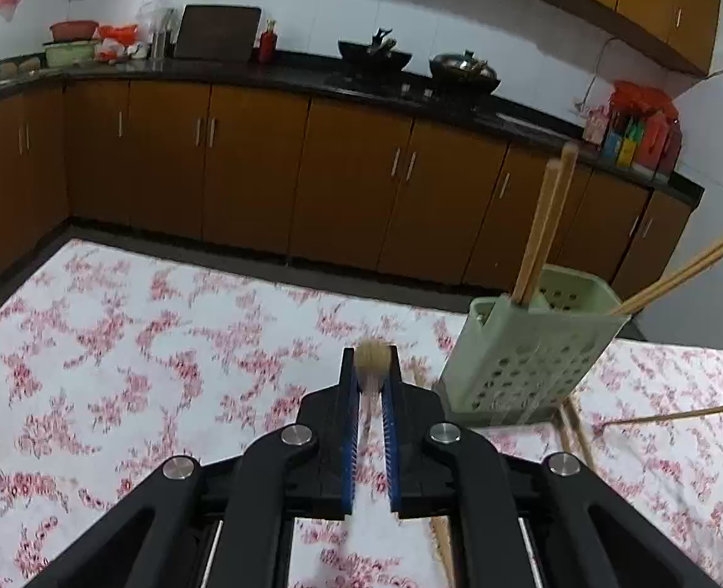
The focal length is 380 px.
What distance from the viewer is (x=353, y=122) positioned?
4.181 feet

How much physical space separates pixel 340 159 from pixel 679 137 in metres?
1.809

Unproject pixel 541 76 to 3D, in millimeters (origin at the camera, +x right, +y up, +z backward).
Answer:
(941, 1117, -1612)

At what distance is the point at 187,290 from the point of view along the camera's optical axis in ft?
1.300

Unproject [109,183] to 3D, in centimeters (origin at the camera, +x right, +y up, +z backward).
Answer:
(-112.3, 46.3, -138.2)

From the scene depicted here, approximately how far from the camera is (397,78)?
1.427 metres

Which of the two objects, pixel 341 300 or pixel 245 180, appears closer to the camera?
pixel 341 300

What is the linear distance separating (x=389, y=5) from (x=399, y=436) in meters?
1.959

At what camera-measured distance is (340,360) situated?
36.9 cm

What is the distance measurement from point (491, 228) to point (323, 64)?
111.2cm

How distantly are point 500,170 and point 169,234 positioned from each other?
4.680 feet

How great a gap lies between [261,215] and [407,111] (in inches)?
27.48

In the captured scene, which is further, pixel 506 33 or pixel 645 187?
pixel 506 33

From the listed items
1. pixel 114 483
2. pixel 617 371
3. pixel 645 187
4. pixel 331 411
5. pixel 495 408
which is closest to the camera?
pixel 331 411

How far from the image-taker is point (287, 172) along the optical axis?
4.538 feet

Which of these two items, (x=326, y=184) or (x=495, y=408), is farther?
(x=326, y=184)

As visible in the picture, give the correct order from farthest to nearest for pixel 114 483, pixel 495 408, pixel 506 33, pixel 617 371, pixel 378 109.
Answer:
pixel 506 33, pixel 378 109, pixel 617 371, pixel 495 408, pixel 114 483

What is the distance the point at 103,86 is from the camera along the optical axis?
1.130 m

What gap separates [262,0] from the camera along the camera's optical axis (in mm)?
1426

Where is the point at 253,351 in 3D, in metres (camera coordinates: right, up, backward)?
(-0.102, -0.055, -0.352)

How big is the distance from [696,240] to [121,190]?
277.6 cm

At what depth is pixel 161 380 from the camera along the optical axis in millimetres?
298

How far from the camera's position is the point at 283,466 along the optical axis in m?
0.070
